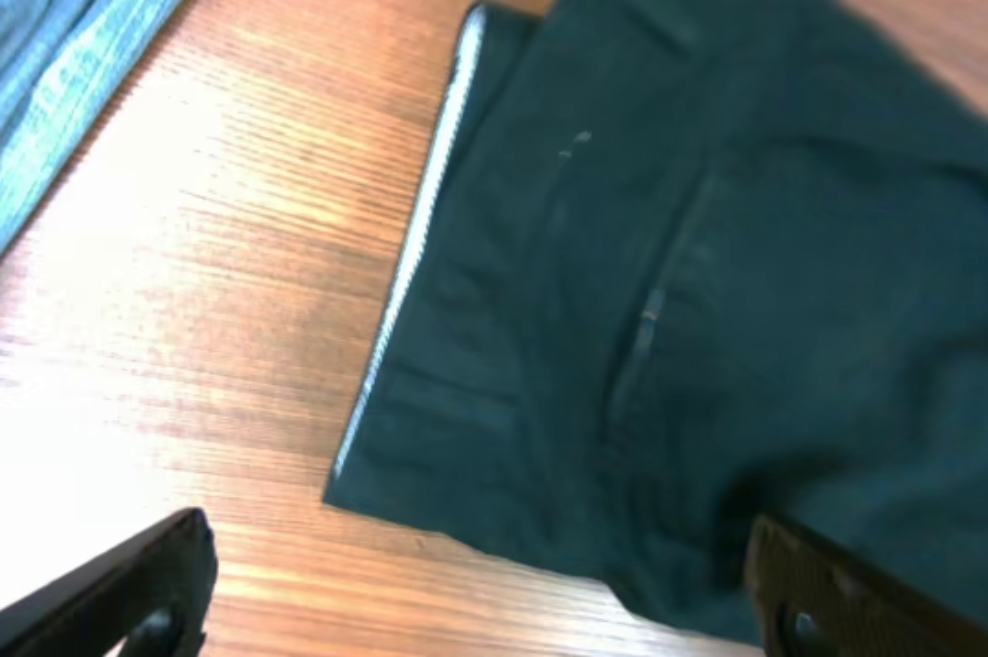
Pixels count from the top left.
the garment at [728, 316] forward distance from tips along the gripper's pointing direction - 16.8cm
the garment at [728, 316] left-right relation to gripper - Right
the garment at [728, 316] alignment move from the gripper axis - Right by 10.7cm and down by 3.9cm
